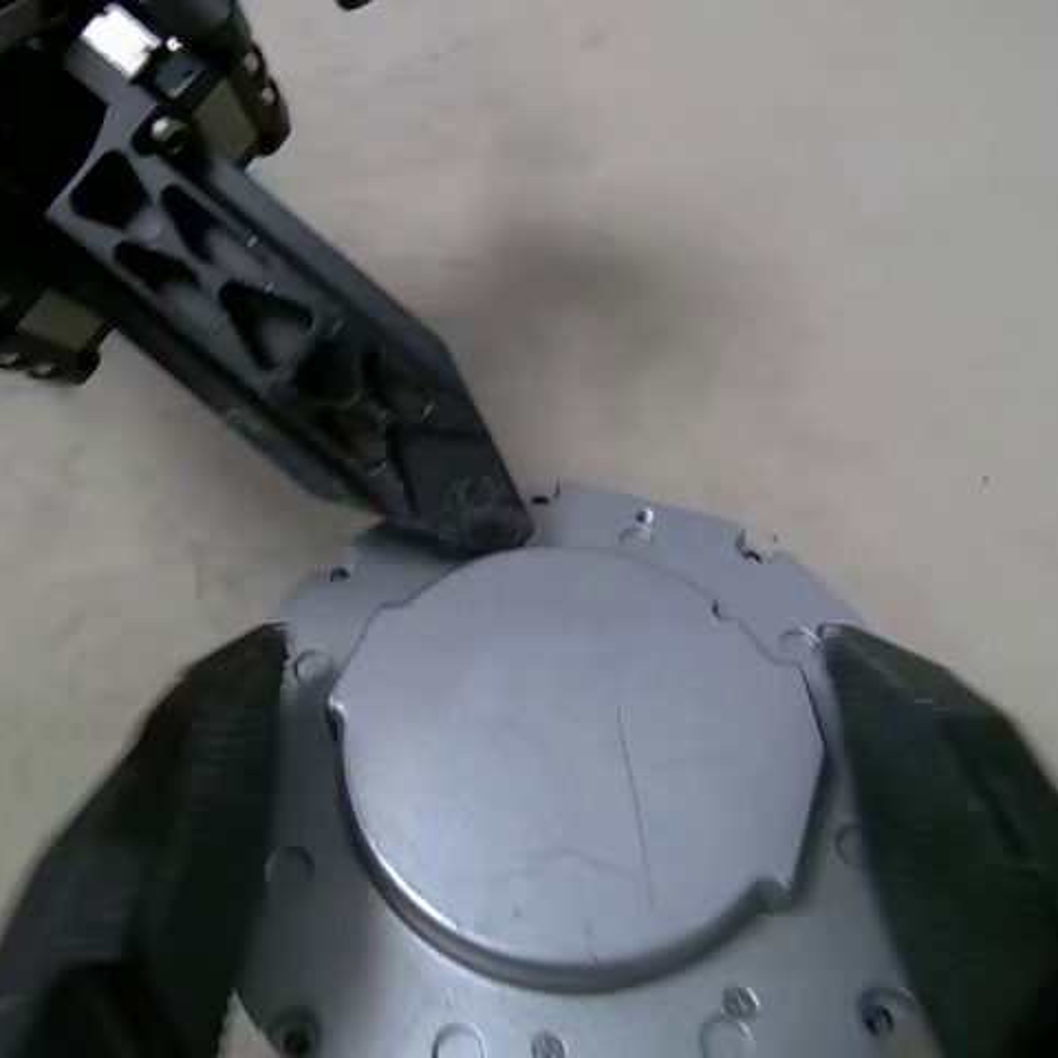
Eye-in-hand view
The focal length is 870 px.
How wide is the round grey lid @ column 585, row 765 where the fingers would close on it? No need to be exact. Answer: Approx. 2 inches.
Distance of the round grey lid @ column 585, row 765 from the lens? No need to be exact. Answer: Approx. 3 inches.
